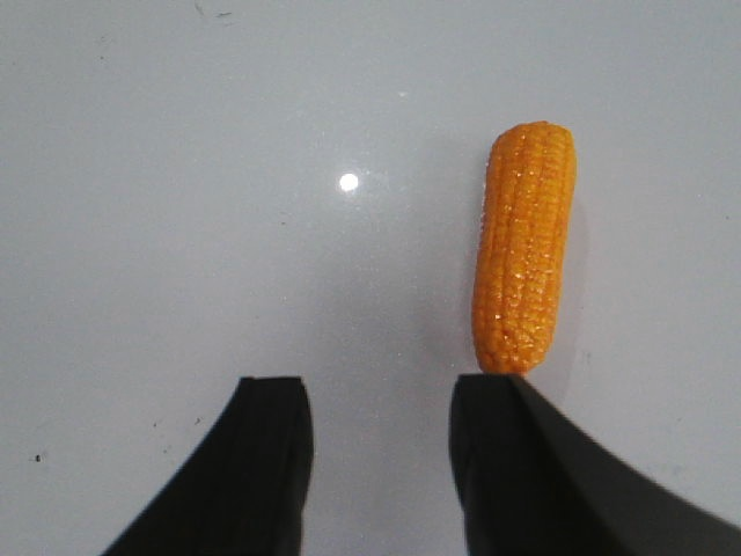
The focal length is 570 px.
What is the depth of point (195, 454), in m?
0.090
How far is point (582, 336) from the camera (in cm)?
28.6
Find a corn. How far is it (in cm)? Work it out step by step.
Position in the image: (530, 173)
Endpoints: (481, 243), (564, 252)
Size in pixels = sqrt((564 - 481)^2 + (252 - 243)^2) = 83 px
Physical size ≈ 3.8 cm
Distance from the camera = focal length * physical size / size in pixels = 570 * 3.8 / 83 = 26.1 cm
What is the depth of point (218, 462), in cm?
8.8
